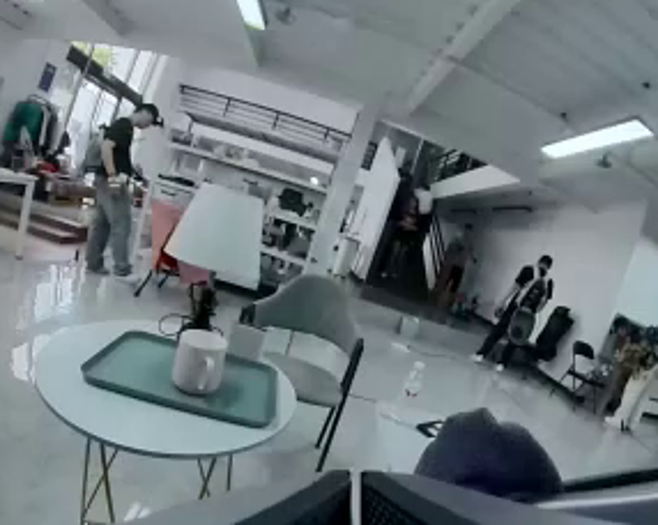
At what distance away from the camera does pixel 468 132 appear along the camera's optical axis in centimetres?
416.3

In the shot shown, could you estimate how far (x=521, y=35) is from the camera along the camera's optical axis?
2.192 meters

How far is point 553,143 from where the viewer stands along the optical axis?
279.5 centimetres

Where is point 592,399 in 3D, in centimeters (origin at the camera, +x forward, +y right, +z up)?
(346.3, 331.3, -166.4)

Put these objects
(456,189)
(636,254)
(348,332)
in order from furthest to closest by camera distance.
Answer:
1. (456,189)
2. (636,254)
3. (348,332)

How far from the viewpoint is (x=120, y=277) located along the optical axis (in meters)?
3.066

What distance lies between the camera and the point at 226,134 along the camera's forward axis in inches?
159.98

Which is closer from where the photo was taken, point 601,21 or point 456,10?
point 601,21

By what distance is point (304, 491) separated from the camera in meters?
0.088

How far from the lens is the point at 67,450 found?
101.4 centimetres

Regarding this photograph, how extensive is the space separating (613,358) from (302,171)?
180.89 inches

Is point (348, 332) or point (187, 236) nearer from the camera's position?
point (187, 236)

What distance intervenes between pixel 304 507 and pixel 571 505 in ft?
0.351

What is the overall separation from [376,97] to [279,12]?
1.624 metres

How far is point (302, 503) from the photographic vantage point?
0.081 m

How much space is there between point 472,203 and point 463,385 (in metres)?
3.517

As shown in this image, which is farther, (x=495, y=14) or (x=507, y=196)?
(x=507, y=196)

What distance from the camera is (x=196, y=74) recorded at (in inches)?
179.20

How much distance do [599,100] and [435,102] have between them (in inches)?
69.60

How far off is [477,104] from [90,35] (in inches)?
184.27

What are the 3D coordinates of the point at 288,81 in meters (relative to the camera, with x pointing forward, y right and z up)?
(3.947, -0.489, 2.145)

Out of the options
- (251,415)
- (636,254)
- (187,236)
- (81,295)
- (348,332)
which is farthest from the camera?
(636,254)

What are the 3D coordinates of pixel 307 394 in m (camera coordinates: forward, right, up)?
(1.173, -0.082, -0.467)
